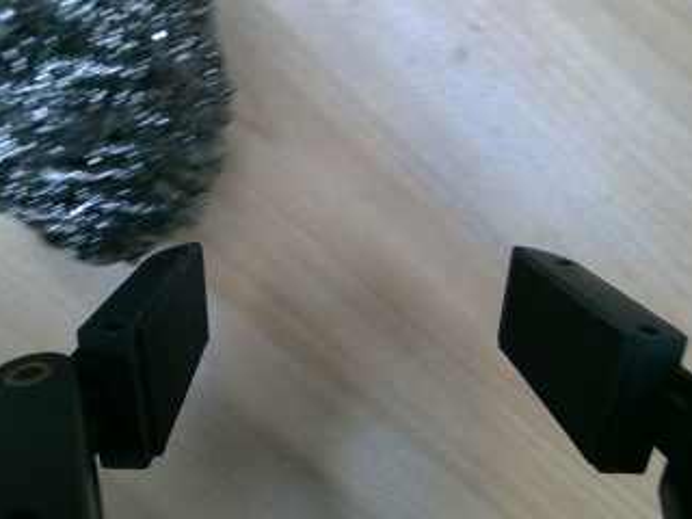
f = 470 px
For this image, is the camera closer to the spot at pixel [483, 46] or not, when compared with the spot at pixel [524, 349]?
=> nope
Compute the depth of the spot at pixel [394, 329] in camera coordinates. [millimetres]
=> around 134 millimeters
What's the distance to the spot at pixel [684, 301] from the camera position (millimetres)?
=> around 145 millimeters
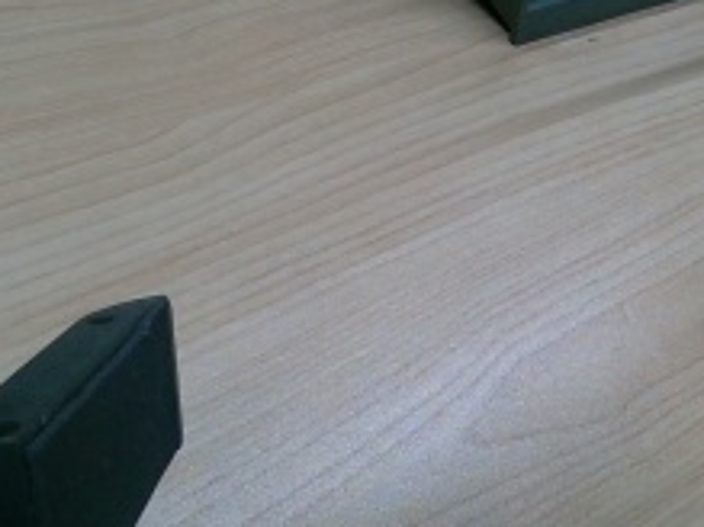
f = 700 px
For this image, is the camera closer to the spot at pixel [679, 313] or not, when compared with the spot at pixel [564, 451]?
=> nope
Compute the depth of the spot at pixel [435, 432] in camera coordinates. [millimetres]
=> around 147 millimeters
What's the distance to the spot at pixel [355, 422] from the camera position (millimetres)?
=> around 148 millimeters
